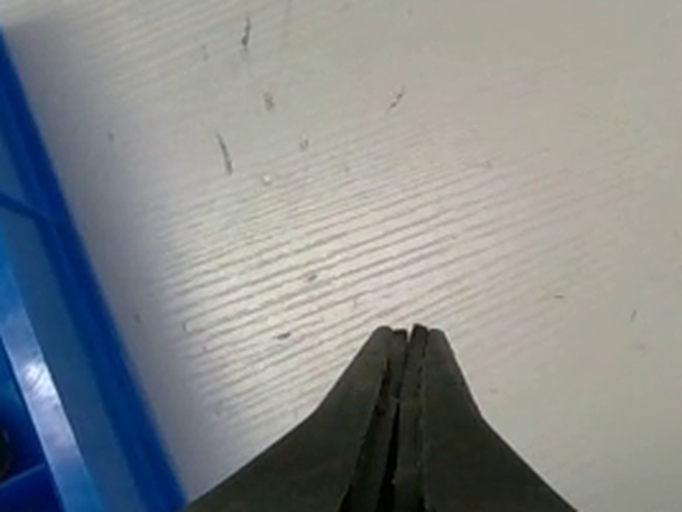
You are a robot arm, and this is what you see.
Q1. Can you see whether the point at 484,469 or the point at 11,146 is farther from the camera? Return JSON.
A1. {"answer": "point at 11,146"}

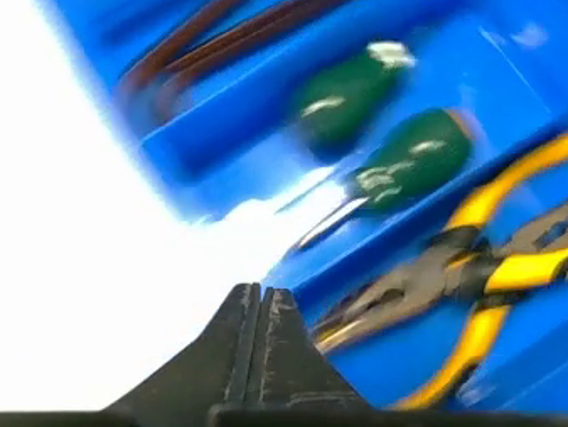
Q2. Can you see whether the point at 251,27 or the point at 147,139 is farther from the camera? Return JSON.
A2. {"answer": "point at 251,27"}

